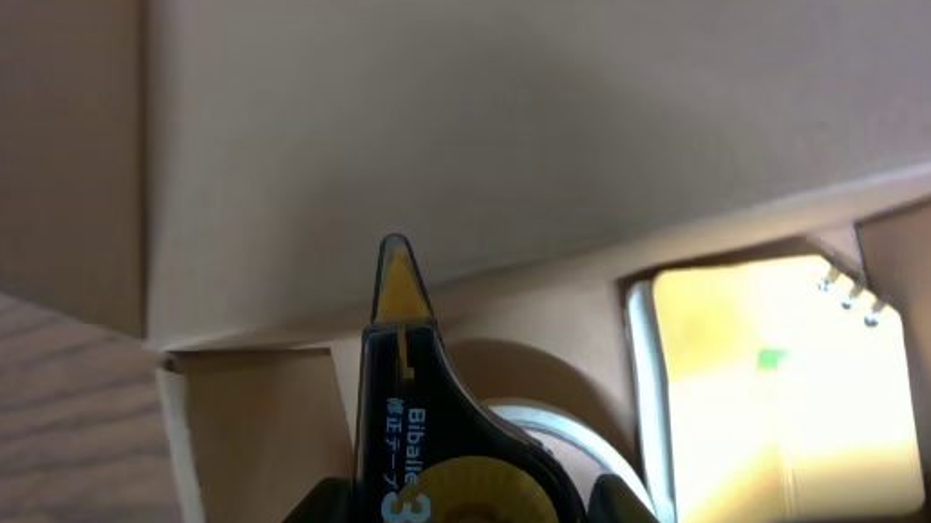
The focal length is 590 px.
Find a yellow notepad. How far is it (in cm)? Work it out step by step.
Location: (790, 404)
Edges: (772, 259), (801, 520)
Span in pixels = sqrt((801 - 772)**2 + (520 - 259)**2) = 263 px
True span ~ 8.1 cm
Depth = focal length * true span / span in pixels = 590 * 8.1 / 263 = 18.2 cm
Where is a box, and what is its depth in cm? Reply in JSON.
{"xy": [219, 127], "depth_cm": 11.7}
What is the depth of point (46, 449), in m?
0.21
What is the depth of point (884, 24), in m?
0.11
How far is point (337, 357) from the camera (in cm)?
20.0
